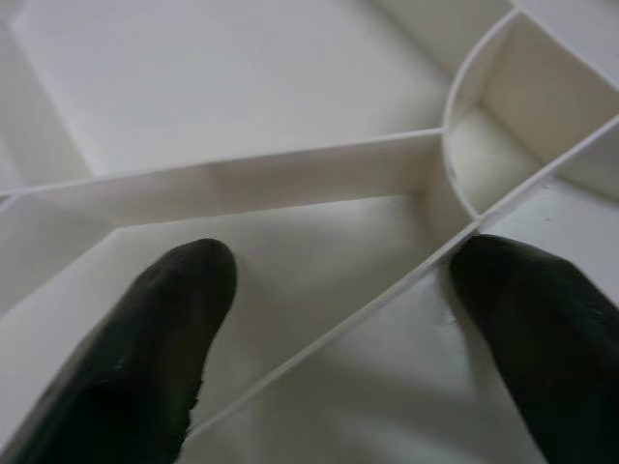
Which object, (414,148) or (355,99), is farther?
(355,99)

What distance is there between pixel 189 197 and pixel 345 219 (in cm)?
4.3

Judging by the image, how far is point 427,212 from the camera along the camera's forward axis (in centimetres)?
10.3

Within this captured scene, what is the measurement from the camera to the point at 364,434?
0.090m

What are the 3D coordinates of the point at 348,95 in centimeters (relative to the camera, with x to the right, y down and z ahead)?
(1.1, -4.4, 12.6)

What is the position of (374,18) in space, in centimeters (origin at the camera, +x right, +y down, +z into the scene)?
(2.0, -7.3, 13.3)

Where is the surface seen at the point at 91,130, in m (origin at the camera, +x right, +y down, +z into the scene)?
(-0.080, -0.036, 0.138)

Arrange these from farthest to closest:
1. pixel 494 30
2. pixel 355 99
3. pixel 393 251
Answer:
pixel 355 99 > pixel 393 251 > pixel 494 30

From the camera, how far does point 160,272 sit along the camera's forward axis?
0.073 metres

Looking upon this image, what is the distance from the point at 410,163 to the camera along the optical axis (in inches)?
3.77

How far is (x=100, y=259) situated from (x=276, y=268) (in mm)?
56

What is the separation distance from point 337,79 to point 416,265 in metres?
0.068

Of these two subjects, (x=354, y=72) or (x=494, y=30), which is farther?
(x=354, y=72)

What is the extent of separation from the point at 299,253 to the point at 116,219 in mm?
56

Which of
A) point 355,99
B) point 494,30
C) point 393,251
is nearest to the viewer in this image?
point 494,30

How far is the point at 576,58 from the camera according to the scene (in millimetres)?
77

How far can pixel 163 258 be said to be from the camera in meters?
0.086

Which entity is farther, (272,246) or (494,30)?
(272,246)

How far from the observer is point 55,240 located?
0.365ft

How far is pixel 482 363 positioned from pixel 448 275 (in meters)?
0.023

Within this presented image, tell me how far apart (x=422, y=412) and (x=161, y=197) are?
84 millimetres

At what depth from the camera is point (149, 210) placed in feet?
0.358

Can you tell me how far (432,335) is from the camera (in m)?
0.097
